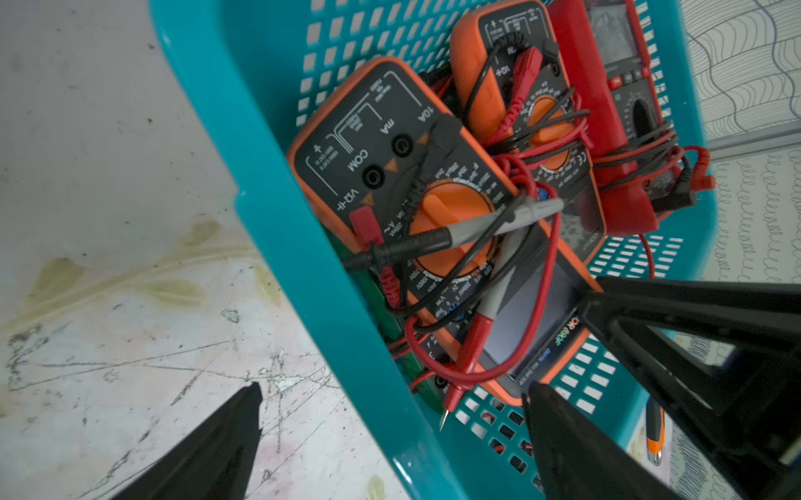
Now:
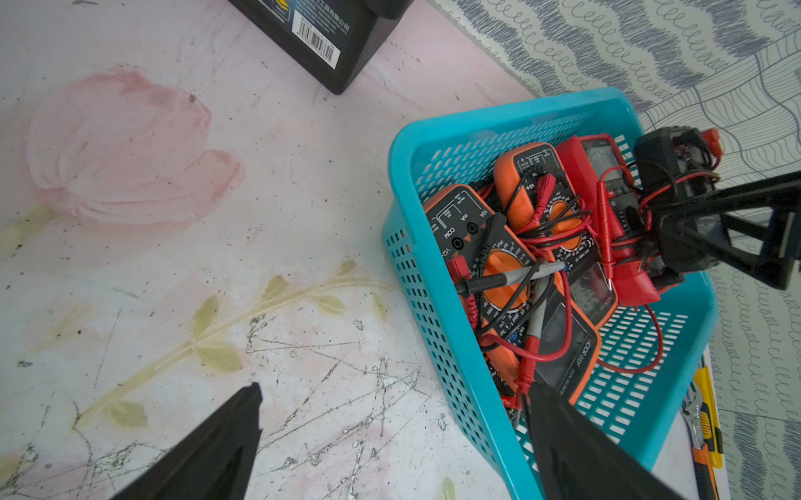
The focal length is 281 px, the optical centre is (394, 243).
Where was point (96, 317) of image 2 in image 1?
out of view
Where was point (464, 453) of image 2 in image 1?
hidden
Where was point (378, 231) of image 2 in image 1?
hidden
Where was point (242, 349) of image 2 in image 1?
[3, 386]
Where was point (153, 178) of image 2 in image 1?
out of view
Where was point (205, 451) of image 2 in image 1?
on the gripper
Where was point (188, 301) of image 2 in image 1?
out of view
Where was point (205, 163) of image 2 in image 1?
out of view
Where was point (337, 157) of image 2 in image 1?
hidden
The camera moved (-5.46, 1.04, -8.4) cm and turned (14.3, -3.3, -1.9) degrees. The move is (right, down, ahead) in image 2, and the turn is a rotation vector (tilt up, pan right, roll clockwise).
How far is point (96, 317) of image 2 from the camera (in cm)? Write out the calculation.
In image 1: out of view, so can't triangulate
Depth by eye ≈ 16.3 cm
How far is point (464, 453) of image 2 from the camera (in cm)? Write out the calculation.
In image 1: hidden, so can't triangulate
Depth by eye ≈ 25.0 cm
